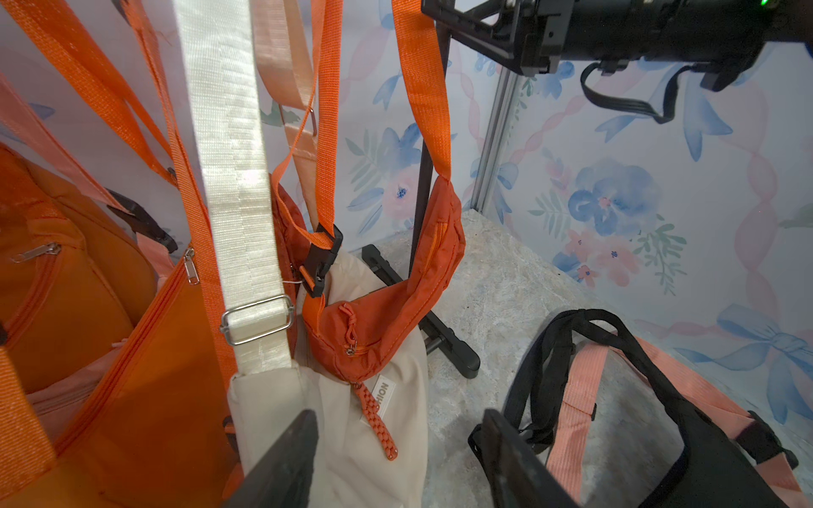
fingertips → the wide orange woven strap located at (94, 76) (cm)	28
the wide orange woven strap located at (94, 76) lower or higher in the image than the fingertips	higher
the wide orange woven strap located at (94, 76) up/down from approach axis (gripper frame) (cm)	up 10
